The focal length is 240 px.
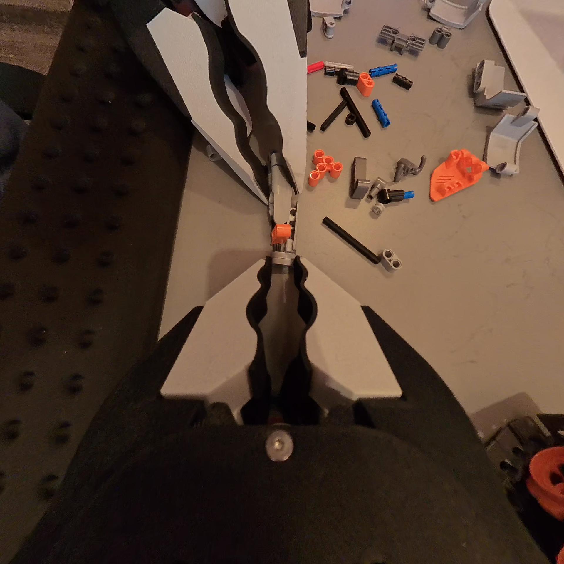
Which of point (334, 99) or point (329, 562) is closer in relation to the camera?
point (329, 562)

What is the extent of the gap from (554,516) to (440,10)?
364 mm

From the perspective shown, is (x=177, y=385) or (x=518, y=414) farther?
(x=518, y=414)

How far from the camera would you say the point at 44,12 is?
4.060ft

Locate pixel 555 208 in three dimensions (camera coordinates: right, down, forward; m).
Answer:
(0.200, -0.054, 0.174)

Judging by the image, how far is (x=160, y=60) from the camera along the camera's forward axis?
12.1cm

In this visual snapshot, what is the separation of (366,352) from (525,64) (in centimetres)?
30.1

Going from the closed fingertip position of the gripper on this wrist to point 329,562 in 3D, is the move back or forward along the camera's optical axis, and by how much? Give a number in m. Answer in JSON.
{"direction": "back", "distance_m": 0.116}

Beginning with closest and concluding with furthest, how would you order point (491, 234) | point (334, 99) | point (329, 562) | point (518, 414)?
point (329, 562)
point (518, 414)
point (491, 234)
point (334, 99)

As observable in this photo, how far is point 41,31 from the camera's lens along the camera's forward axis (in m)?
1.211

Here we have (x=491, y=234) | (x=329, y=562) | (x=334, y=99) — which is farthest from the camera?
(x=334, y=99)

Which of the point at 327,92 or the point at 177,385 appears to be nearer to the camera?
the point at 177,385

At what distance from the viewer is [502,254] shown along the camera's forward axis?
6.46 inches

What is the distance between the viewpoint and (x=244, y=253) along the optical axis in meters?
0.158

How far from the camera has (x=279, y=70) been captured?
0.116 metres

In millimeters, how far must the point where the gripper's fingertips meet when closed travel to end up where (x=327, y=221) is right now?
41

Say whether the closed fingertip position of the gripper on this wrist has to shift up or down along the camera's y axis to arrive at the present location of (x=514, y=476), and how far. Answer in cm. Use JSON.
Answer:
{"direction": "down", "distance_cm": 11.7}

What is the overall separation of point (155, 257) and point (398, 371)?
137mm

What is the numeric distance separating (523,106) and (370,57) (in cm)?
13.2

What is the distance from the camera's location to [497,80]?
0.639 feet

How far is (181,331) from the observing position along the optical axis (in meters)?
0.082

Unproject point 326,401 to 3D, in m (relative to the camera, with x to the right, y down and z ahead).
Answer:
(0.013, 0.036, 0.071)

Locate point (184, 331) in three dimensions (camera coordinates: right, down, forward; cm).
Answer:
(-3.3, 1.7, 8.1)

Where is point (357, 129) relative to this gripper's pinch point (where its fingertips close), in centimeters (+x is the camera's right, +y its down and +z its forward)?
(5.8, -10.3, 3.1)

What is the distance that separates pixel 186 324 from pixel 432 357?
0.146 m

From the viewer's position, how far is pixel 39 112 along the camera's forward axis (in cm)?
15.2
